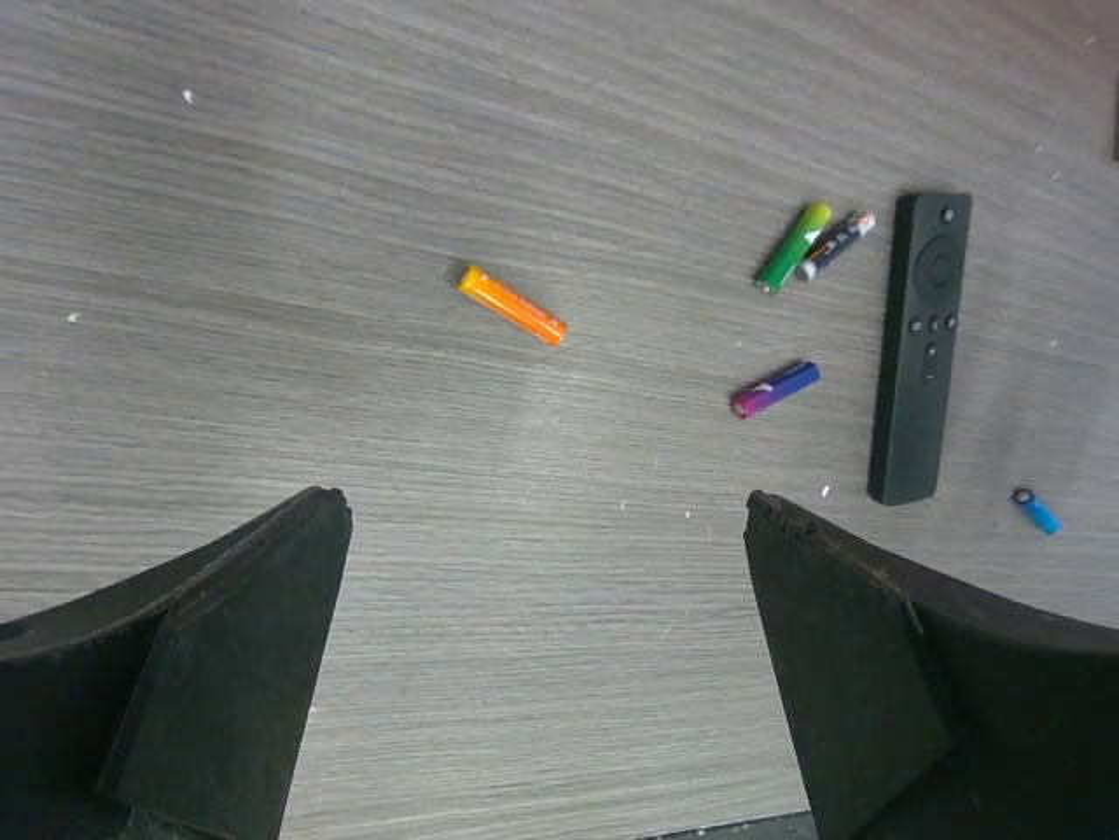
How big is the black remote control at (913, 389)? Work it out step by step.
Physical size ~ 14.8 cm
Edges: (901, 502), (935, 193)
Size in pixels = sqrt((935 - 901)**2 + (502 - 193)**2) = 311 px
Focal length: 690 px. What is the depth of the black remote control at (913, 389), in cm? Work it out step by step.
Distance = focal length * physical size / size in pixels = 690 * 14.8 / 311 = 32.8 cm
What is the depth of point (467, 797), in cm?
29.5
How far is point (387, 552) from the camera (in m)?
0.253
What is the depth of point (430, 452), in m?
0.251
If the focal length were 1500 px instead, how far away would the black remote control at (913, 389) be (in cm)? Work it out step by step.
Distance = focal length * physical size / size in pixels = 1500 * 14.8 / 311 = 71.4 cm
